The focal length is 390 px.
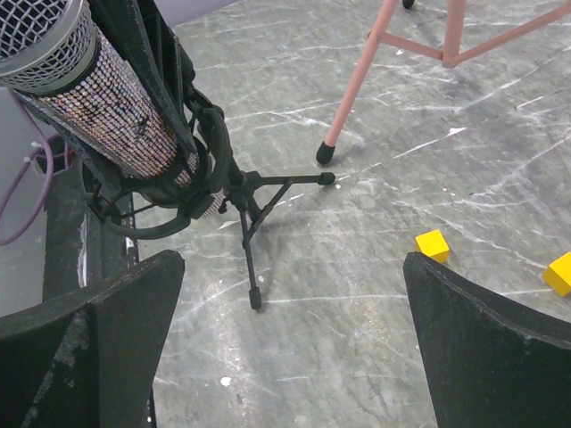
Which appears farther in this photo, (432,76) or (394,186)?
(432,76)

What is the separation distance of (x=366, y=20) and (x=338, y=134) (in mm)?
297

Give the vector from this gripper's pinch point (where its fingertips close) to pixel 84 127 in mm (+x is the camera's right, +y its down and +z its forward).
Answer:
(-87, -54, 18)

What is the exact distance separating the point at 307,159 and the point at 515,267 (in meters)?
0.267

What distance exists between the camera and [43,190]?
22.12 inches

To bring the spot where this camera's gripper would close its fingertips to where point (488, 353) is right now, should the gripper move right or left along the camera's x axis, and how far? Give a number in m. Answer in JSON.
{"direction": "right", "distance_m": 0.040}

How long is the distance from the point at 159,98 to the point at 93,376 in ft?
0.453

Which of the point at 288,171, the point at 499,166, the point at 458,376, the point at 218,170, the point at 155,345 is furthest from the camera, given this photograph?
the point at 288,171

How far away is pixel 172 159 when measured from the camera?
21.6 cm

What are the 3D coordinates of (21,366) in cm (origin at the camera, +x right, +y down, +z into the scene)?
(-4.7, 2.7, 7.0)

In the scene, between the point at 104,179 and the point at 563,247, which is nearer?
the point at 104,179

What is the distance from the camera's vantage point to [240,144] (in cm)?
54.2

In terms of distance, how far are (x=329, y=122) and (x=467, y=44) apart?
0.240 metres

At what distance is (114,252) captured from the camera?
1.594 feet

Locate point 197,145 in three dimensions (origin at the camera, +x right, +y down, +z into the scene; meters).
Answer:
(-0.052, -0.041, 0.235)

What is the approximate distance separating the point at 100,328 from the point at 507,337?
0.297 feet

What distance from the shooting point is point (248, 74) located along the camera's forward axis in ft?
2.050

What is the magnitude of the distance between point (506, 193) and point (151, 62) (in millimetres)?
378

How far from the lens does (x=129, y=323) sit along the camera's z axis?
0.111 meters

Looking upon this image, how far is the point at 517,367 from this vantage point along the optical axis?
67 millimetres

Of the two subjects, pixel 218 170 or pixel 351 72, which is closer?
pixel 218 170

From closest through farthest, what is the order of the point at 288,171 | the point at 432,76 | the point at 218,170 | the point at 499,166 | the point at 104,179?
the point at 104,179
the point at 218,170
the point at 499,166
the point at 288,171
the point at 432,76

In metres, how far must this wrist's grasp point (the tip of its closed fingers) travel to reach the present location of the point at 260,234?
0.304

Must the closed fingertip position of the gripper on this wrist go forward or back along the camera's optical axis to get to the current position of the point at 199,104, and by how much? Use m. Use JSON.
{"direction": "forward", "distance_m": 0.095}

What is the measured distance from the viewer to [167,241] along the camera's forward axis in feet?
1.571

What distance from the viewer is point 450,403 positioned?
0.101m

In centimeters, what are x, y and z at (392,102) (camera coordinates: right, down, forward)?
(14.5, -15.3, 51.9)
